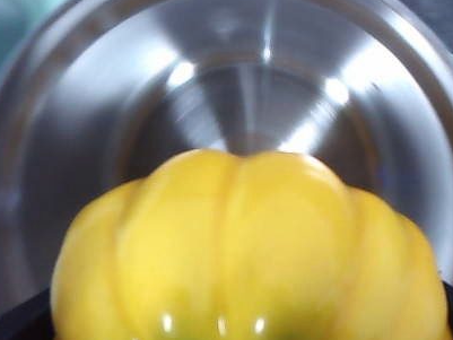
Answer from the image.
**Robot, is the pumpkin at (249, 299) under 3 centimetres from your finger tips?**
No.

